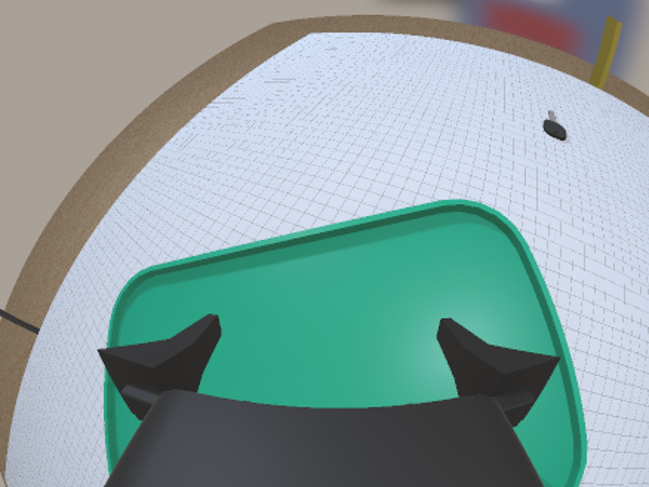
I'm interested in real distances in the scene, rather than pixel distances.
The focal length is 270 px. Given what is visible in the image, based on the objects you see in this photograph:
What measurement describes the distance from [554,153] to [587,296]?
128 mm

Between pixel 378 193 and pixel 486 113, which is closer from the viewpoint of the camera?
pixel 378 193

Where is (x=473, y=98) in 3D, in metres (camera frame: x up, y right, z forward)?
(0.143, 0.148, 0.208)

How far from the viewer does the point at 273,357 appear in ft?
0.418

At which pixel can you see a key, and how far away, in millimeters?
[553, 128], 167 millimeters

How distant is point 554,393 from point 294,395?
5.27 inches

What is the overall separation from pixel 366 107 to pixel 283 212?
134mm

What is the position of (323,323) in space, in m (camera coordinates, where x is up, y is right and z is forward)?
(-0.041, 0.000, 0.132)

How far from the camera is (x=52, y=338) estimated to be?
0.166 metres

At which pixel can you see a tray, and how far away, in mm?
(362,321), 128 mm

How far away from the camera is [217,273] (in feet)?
0.527

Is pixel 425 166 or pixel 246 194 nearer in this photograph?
pixel 425 166

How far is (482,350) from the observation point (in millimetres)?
70

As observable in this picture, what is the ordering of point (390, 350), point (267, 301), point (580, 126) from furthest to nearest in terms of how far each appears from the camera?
point (580, 126) → point (267, 301) → point (390, 350)

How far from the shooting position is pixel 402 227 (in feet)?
0.494

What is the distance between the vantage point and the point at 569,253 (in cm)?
11.8

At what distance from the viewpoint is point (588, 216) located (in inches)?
4.89

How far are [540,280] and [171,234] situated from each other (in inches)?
10.00

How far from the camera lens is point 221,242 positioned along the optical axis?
17.7cm
